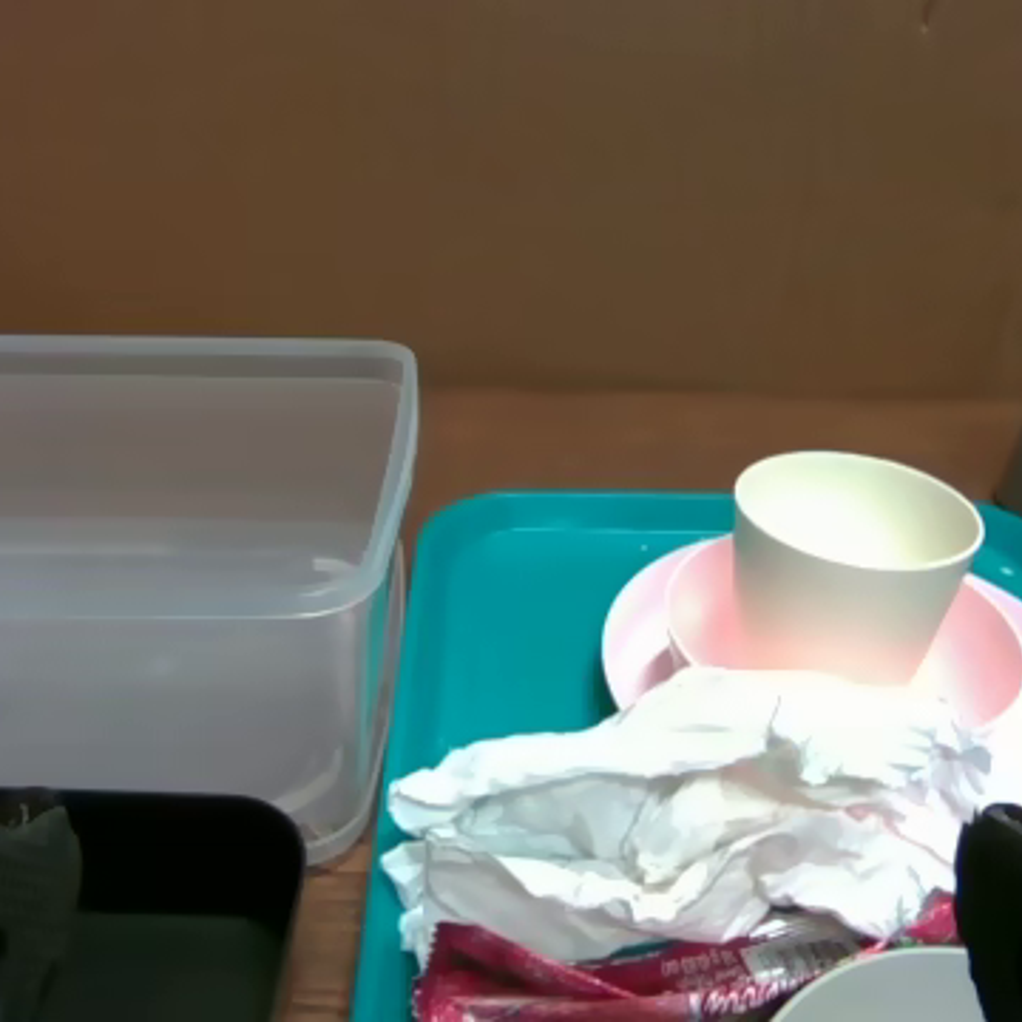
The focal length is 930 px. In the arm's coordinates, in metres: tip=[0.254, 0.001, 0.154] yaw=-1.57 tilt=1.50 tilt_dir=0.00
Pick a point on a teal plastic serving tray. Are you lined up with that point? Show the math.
Teal plastic serving tray: at (529, 555)
Spot straight below the gripper: below the picture
Offset right in the picture ≈ 0.011 m
Offset up in the picture ≈ 0.304 m
Picture right, in the arm's axes = (cos(yaw), sin(yaw)) = (cos(-1.57), sin(-1.57)) = (0.001, -1.000)
Picture up, in the arm's axes = (-sin(yaw), cos(yaw)) = (1.000, 0.001)
Move = offset right * picture right + offset up * picture up = 0.011 * (0.001, -1.000) + 0.304 * (1.000, 0.001) = (0.304, -0.011) m
New position = tip + move = (0.254, 0.001) + (0.304, -0.011) = (0.558, -0.010) m
Length of the move = sqrt(0.304^2 + (-0.011)^2) = 0.304 m
Lined up (within 0.02 m)? 0.304 >= 0.02, so no
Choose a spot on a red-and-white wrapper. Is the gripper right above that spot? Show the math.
Red-and-white wrapper: at (492, 980)
Spot straight below the gripper: below the picture
Offset right in the picture ≈ 0.000 m
Offset up in the picture ≈ 0.076 m
Picture right, in the arm's axes = (cos(yaw), sin(yaw)) = (cos(-1.57), sin(-1.57)) = (0.001, -1.000)
Picture up, in the arm's axes = (-sin(yaw), cos(yaw)) = (1.000, 0.001)
Move = offset right * picture right + offset up * picture up = 0.000 * (0.001, -1.000) + 0.076 * (1.000, 0.001) = (0.076, 0.000) m
New position = tip + move = (0.254, 0.001) + (0.076, 0.000) = (0.330, 0.001) m
Length of the move = sqrt(0.076^2 + 0.000^2) = 0.076 m
Lined up (within 0.02 m)? 0.076 >= 0.02, so no
